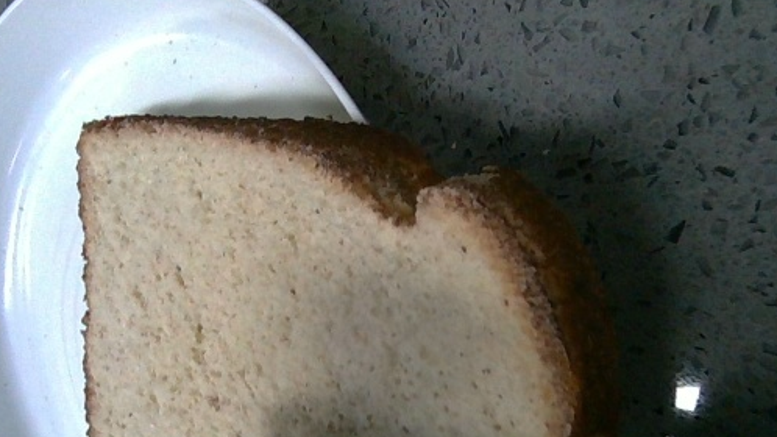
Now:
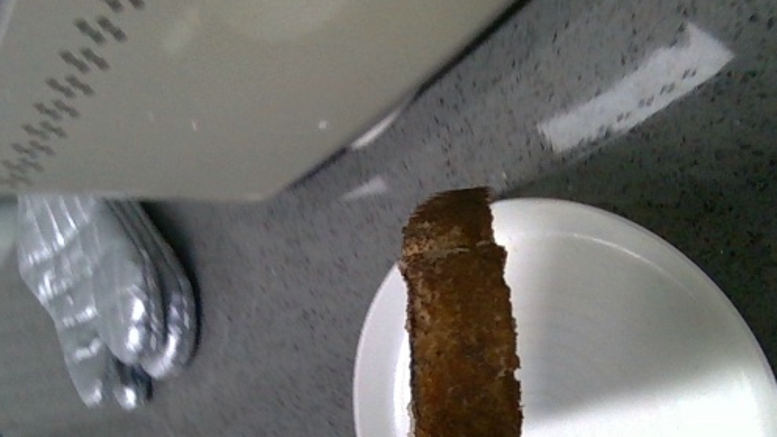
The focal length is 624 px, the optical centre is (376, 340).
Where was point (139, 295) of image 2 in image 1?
out of view
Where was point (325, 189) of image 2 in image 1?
out of view
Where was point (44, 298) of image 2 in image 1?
out of view
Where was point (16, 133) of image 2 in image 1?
out of view
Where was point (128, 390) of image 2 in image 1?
out of view
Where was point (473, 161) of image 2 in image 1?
out of view
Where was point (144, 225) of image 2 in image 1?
out of view
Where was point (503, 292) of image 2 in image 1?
moved
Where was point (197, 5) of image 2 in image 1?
out of view
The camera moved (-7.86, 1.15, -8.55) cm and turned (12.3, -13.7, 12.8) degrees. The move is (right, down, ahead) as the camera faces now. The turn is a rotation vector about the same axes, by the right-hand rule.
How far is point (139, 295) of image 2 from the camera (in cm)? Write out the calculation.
In image 1: out of view, so can't triangulate
Depth by eye ≈ 40.6 cm
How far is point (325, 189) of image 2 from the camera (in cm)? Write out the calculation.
In image 1: out of view, so can't triangulate
Depth by eye ≈ 33.2 cm
